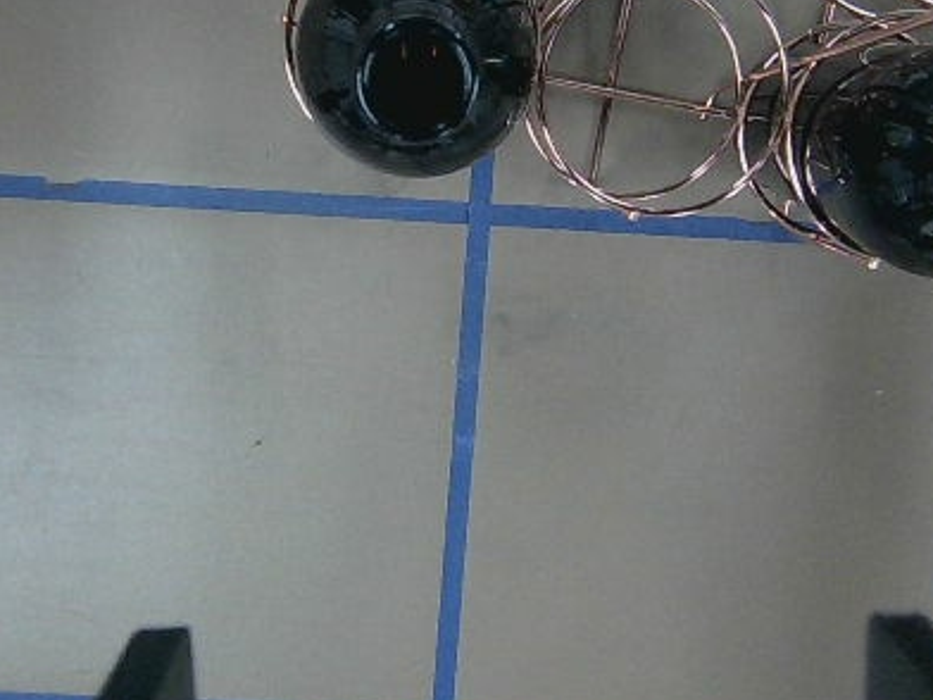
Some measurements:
Advance the TCP 100 mm along its approach direction: would it remain short of the bottle at (417, 29)?
(1) Yes
(2) No
Answer: (2)
To aim at the bottle at (417, 29), where should the TCP go, across and up or down?
(1) 17 mm to the left; 94 mm up
(2) 17 mm to the left; 94 mm down
Answer: (1)
